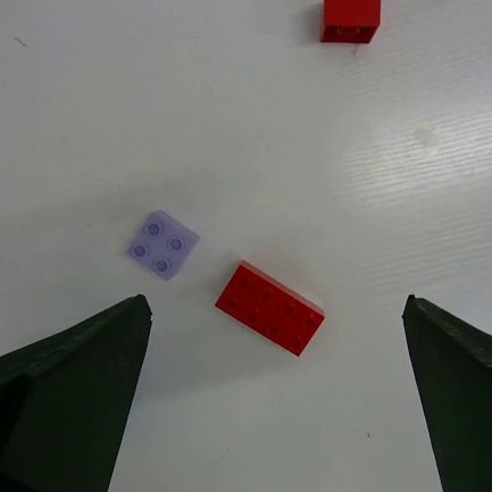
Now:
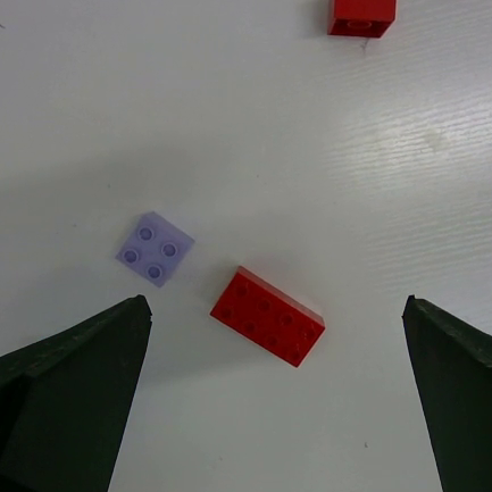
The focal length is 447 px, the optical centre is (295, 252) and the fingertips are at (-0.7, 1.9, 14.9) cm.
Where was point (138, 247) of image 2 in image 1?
[146, 242]
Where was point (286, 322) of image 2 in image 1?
[287, 312]
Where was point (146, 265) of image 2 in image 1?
[154, 259]
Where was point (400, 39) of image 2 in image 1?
[388, 43]
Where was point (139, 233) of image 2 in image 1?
[147, 229]
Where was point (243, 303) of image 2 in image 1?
[246, 294]
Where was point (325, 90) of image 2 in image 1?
[319, 93]
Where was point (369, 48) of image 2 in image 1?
[359, 52]
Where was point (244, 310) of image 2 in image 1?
[247, 301]
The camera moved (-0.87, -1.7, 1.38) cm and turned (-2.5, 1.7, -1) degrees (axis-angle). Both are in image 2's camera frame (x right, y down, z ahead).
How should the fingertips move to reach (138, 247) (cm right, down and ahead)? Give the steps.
Match in image 1: (146, 242)
Lens distortion: small
Without the rotation = (146, 242) rotated by (2.5, -1.7, 1) degrees = (131, 219)
Disparity in y = 219 − 247 = -28 px
Pixels from centre = 219 − 252 = -33 px
Depth = (focal length × move down − pixels from centre × move ahead) / disparity = (447 × (-1.7) − (-33) × 1.38) / (-28) = (-759.9 − (-45.54)) / (-28) = -714.36 / (-28) = 25.5 cm
Right of the camera = (x − centre x) × depth / focal length = (138 − 295) × 25.5 / 447 = -9.0 cm
Down from the camera = (y − centre y) × depth / focal length = (247 − 252) × 25.5 / 447 = -0.3 cm
From the fingertips = (right, down, depth) − fingertips = (-9.0, -0.3, 25.5) − (-0.7, 1.9, 14.9) = (-8.3, -2.2, 10.6) cm
Would closing now pinch that exact spot? no
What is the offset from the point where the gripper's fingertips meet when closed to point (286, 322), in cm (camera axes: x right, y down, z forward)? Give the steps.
Match in image 1: (287, 312)
Lens distortion: small
Without the rotation = (287, 312) rotated by (2.5, -1.7, 1) degrees = (273, 292)
Disparity in y = 292 − 322 = -30 px
Pixels from centre = 292 − 252 = 40 px
Depth = (focal length × move down − pixels from centre × move ahead) / disparity = (447 × (-1.7) − 40 × 1.38) / (-30) = (-759.9 − 55.2) / (-30) = -815.1 / (-30) = 27.2 cm
Right of the camera = (x − centre x) × depth / focal length = (286 − 295) × 27.2 / 447 = -0.5 cm
Down from the camera = (y − centre y) × depth / focal length = (322 − 252) × 27.2 / 447 = 4.3 cm
From the fingertips = (right, down, depth) − fingertips = (-0.5, 4.3, 27.2) − (-0.7, 1.9, 14.9) = (0.2, 2.4, 12.3) cm
Would closing now pinch that exact spot? no
